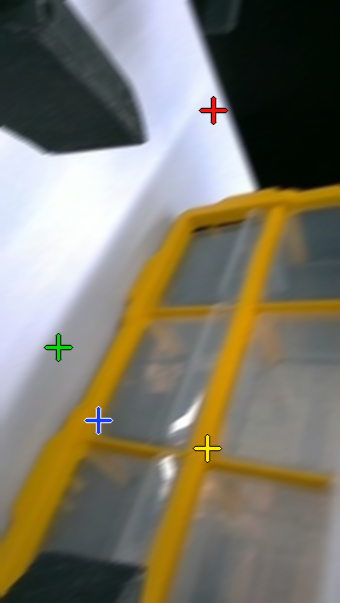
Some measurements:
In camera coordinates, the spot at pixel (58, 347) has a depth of 12 inches.
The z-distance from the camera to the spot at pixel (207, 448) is 10 inches.
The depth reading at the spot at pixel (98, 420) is 12 inches.
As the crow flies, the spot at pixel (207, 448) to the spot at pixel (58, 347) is 5 inches.
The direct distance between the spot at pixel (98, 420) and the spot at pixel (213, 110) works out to 17 inches.
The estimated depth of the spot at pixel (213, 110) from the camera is 22 inches.
